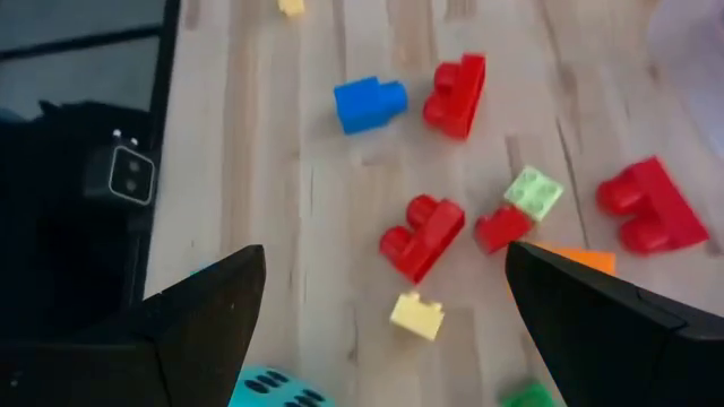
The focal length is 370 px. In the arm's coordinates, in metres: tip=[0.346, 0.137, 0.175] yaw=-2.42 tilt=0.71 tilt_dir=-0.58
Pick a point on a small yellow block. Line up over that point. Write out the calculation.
Small yellow block: at (416, 315)
Going straight down, the gripper lands at: (427, 299)
Offset right in the picture ≈ -0.006 m
Offset up in the picture ≈ -0.012 m
Picture right, in the arm's axes = (cos(yaw), sin(yaw)) = (cos(-2.42), sin(-2.42)) = (-0.751, -0.661)
Picture up, in the arm's axes = (-sin(yaw), cos(yaw)) = (0.661, -0.751)
Move = offset right × picture right + offset up × picture up = -0.006 × (-0.751, -0.661) + (-0.012) × (0.661, -0.751) = (-0.003, 0.013) m
Goal = tip + move = (0.346, 0.137) + (-0.003, 0.013) = (0.343, 0.150) m
Length of the move = √((-0.003)² + 0.013²) = 0.013 m
Lined up before moving (within 0.02 m)? 0.013 < 0.02, so yes
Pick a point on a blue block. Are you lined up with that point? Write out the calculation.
Blue block: at (370, 103)
Going straight down, the gripper lands at: (427, 299)
Offset right in the picture ≈ -0.036 m
Offset up in the picture ≈ 0.154 m
Picture right, in the arm's axes = (cos(yaw), sin(yaw)) = (cos(-2.42), sin(-2.42)) = (-0.751, -0.661)
Picture up, in the arm's axes = (-sin(yaw), cos(yaw)) = (0.661, -0.751)
Move = offset right × picture right + offset up × picture up = -0.036 × (-0.751, -0.661) + 0.154 × (0.661, -0.751) = (0.129, -0.092) m
Goal = tip + move = (0.346, 0.137) + (0.129, -0.092) = (0.475, 0.045) m
Length of the move = √(0.129² + (-0.092)²) = 0.158 m
Lined up (within 0.02 m)? 0.158 ≥ 0.02, so no
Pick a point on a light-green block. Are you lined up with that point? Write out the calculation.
Light-green block: at (533, 191)
Going straight down, the gripper lands at: (427, 299)
Offset right in the picture ≈ 0.082 m
Offset up in the picture ≈ 0.075 m
Picture right, in the arm's axes = (cos(yaw), sin(yaw)) = (cos(-2.42), sin(-2.42)) = (-0.751, -0.661)
Picture up, in the arm's axes = (-sin(yaw), cos(yaw)) = (0.661, -0.751)
Move = offset right × picture right + offset up × picture up = 0.082 × (-0.751, -0.661) + 0.075 × (0.661, -0.751) = (-0.012, -0.111) m
Goal = tip + move = (0.346, 0.137) + (-0.012, -0.111) = (0.334, 0.026) m
Length of the move = √((-0.012)² + (-0.111)²) = 0.112 m
Lined up (within 0.02 m)? 0.112 ≥ 0.02, so no
